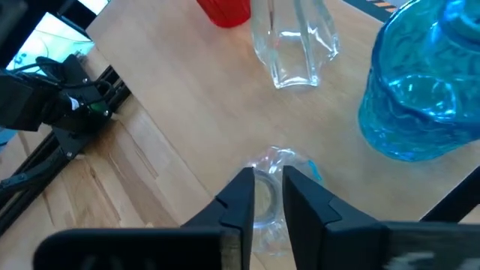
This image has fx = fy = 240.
Q1. Estimate the left/right move needed to align the gripper with the red vase @ (227, 12).
A1. left: 2.6 cm

Q2. What depth does the camera see the red vase @ (227, 12) at?
A2. 22.0 cm

Q3. Is the blue vase @ (418, 113) found on the right side of the jaws from the camera's view? Return a boolean.
A3. true

